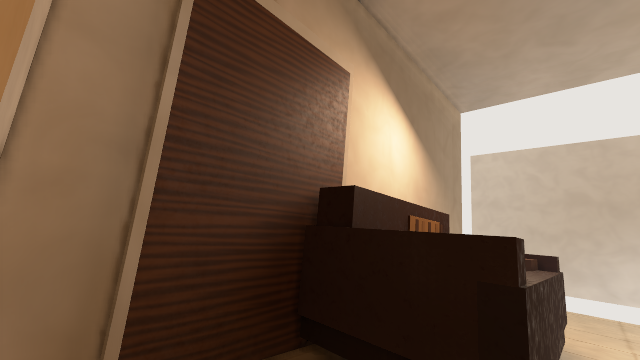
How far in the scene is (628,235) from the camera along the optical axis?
15.762ft

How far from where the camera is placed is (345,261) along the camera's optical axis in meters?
1.559

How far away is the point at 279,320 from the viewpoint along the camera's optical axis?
65.40 inches

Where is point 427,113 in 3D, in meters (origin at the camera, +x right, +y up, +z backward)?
(1.438, 0.890, -3.662)

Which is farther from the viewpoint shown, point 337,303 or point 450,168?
point 450,168

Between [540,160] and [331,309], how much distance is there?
6473 millimetres

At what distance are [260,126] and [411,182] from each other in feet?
6.892

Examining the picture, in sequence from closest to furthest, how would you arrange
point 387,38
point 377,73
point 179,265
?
point 179,265 → point 377,73 → point 387,38

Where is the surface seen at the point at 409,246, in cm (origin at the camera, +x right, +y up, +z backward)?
(43.1, -32.0, -131.6)

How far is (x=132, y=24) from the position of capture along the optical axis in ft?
4.145

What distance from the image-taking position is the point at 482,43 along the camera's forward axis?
305.5cm

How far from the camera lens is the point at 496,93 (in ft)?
13.128

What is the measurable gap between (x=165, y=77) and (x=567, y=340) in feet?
12.078

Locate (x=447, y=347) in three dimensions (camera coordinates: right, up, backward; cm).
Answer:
(52.1, -68.5, -111.9)

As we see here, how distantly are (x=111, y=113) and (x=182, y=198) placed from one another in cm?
46.5

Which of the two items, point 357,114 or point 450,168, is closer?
point 357,114

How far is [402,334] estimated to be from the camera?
1.255m

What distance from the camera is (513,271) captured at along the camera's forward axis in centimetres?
102.0

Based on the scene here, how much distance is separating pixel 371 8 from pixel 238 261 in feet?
8.719

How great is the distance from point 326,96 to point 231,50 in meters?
0.799

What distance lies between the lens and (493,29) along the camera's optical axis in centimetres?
284.8

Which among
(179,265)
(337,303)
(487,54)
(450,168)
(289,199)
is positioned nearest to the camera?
(179,265)

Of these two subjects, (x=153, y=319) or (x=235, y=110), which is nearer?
(x=153, y=319)
